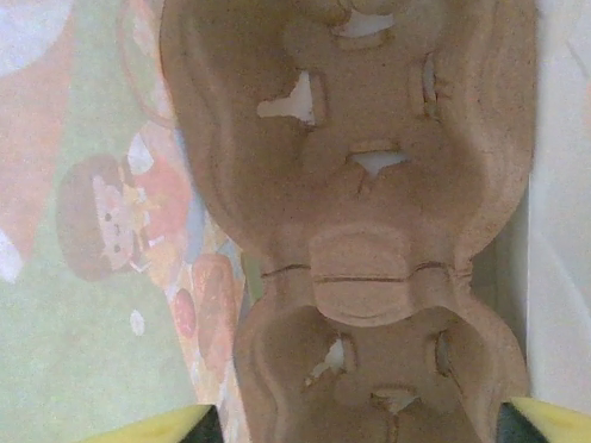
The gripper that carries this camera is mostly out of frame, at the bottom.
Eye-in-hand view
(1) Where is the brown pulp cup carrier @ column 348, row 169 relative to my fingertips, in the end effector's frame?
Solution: 3 mm to the left, then 24 mm up, then 97 mm forward
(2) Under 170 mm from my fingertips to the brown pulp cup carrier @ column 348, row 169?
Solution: yes
